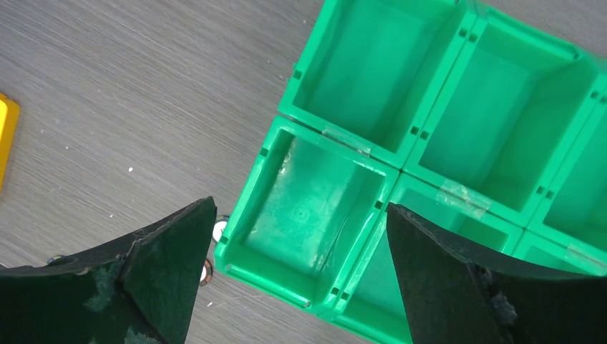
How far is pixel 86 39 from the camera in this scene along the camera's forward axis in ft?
1.150

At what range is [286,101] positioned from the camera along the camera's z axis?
10.55 inches

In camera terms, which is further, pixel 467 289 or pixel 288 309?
pixel 288 309

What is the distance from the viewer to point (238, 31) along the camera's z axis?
1.124ft

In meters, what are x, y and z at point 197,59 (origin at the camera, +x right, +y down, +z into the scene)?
(-0.121, -0.128, 0.347)

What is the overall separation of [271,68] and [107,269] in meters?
0.308

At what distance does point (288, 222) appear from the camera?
359 millimetres

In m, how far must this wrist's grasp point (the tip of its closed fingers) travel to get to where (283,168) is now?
0.206

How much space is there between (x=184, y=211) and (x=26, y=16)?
1.311ft

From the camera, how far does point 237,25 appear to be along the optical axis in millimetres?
342

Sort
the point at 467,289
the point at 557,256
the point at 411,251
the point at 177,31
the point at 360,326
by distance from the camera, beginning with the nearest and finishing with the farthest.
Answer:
1. the point at 467,289
2. the point at 411,251
3. the point at 557,256
4. the point at 360,326
5. the point at 177,31

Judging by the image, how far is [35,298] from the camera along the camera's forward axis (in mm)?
52

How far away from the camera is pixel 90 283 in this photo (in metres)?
0.065

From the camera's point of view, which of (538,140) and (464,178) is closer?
(538,140)

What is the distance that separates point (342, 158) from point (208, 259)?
198mm

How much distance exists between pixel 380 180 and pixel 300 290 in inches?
5.76

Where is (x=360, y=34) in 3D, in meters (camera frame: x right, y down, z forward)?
(0.060, -0.150, 0.334)

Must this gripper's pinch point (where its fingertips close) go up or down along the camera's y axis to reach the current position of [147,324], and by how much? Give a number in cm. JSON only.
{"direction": "down", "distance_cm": 2.6}

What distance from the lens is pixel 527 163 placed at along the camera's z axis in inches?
11.38

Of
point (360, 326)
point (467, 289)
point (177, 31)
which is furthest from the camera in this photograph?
point (177, 31)

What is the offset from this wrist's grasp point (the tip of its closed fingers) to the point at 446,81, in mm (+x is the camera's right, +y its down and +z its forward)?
(121, -94, 109)

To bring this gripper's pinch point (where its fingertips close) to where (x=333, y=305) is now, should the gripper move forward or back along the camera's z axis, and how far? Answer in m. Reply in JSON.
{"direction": "forward", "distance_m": 0.135}

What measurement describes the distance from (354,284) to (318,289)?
0.063 m

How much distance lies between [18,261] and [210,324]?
0.823 ft

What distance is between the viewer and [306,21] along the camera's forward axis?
13.31 inches

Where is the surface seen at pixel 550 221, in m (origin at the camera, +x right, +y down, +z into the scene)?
(0.273, 0.054, 0.341)

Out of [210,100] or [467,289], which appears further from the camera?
[210,100]
